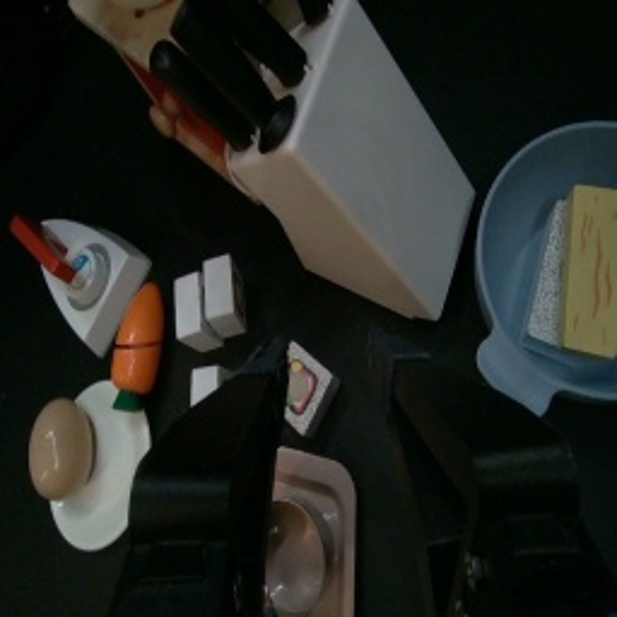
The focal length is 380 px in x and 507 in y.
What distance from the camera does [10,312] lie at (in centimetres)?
40.6

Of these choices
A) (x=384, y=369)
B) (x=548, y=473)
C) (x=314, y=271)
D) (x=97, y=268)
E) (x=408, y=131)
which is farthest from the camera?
(x=97, y=268)

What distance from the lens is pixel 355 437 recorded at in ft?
0.89

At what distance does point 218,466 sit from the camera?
0.245 ft

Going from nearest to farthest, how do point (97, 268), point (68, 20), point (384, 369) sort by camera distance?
point (384, 369) → point (97, 268) → point (68, 20)

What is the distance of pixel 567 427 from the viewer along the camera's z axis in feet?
0.77

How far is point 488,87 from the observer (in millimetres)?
298

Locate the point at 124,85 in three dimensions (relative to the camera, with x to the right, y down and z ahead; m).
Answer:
(-0.212, -0.199, 0.430)

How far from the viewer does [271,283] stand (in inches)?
12.54

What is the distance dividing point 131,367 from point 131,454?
0.06 m

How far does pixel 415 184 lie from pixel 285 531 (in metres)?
0.19

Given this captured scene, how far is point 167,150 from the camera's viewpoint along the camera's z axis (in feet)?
1.27

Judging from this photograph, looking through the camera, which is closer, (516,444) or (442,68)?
(516,444)

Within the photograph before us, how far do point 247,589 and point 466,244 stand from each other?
0.24 meters

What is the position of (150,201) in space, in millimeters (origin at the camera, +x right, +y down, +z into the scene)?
(-159, -87, 380)

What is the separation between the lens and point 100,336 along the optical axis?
13.56 inches

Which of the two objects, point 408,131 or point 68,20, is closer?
point 408,131

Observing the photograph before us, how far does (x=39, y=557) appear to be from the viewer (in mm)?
328

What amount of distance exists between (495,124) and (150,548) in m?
0.32

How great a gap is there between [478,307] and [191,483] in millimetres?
241

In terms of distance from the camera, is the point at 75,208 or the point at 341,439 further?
the point at 75,208

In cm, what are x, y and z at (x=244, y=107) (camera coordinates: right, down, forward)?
(-3.0, -7.3, 17.6)

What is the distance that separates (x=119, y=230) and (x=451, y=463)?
385 millimetres
